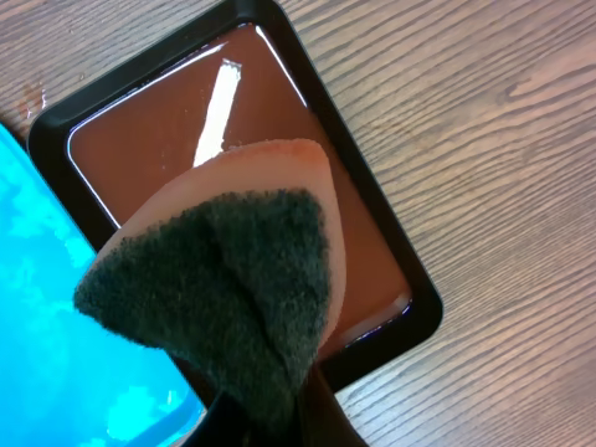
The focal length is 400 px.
proximity winner the surface at <67, 22> vs the surface at <435, 256>	The surface at <67, 22>.
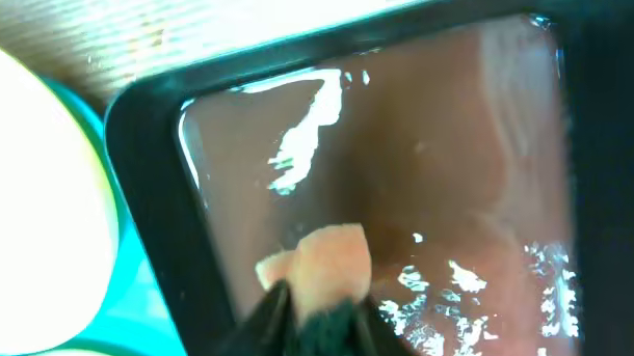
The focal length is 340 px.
proximity winner the surface at <470, 313> vs the surface at <497, 17>	The surface at <497, 17>.
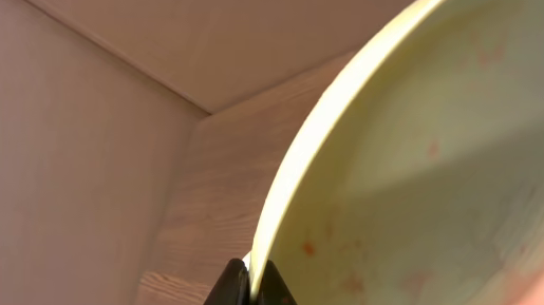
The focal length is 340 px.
proximity winner the plain wall @ <39, 155> vs the surface at <134, 252>	The plain wall @ <39, 155>.
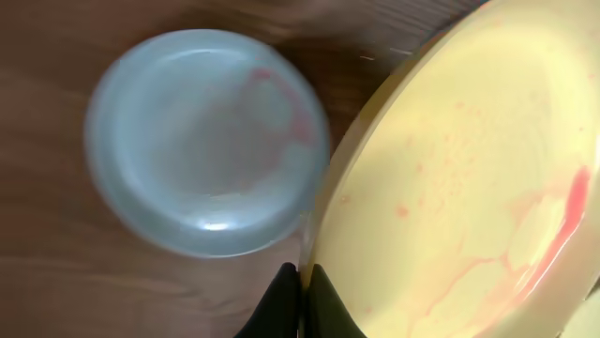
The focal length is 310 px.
proximity winner the surface at <26, 264> vs the surface at <149, 20>	The surface at <149, 20>.
